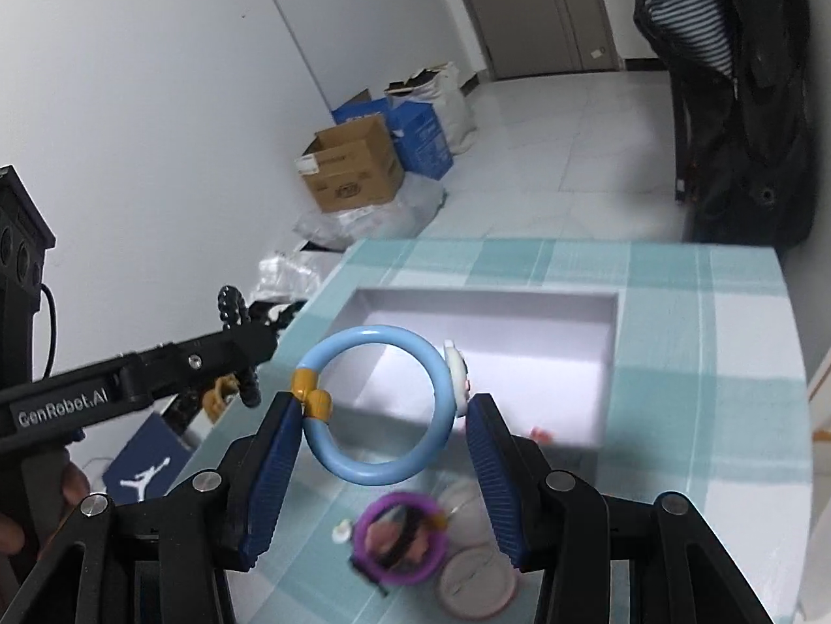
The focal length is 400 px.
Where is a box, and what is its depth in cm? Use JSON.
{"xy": [350, 166], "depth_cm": 113.1}
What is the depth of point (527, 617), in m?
0.142
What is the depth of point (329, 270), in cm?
115.6
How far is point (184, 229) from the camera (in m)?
0.985
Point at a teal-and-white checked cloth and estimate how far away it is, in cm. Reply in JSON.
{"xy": [706, 405], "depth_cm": 17.8}
